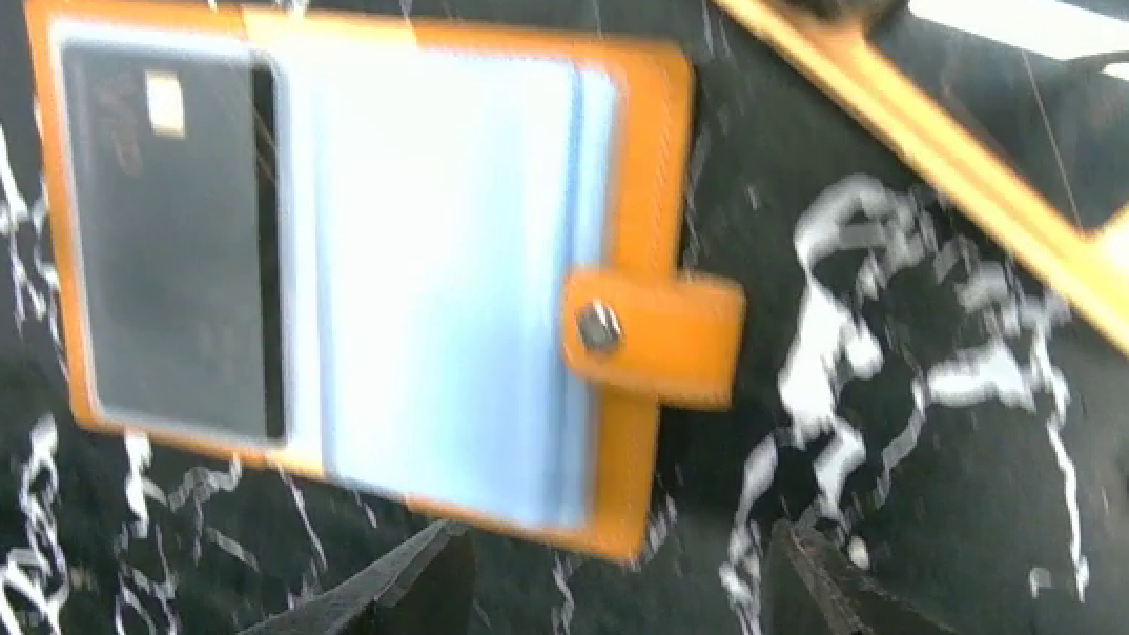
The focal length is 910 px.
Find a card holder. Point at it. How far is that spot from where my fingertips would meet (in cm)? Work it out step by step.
Where the fingertips would meet: at (613, 544), depth ≈ 14.9 cm
Card holder: at (366, 196), depth ≈ 18.6 cm
Forward = object depth - fingertip depth = 18.6 - 14.9 = 3.7 cm
Right of the fingertips ≈ -5.2 cm
Down from the fingertips ≈ -6.7 cm
Distance = √(forward² + right² + down²) = √(3.7² + (-5.2)² + (-6.7)²) = 9.3 cm
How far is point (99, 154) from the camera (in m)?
0.206
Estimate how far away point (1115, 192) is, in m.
0.152
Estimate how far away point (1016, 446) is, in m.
0.174
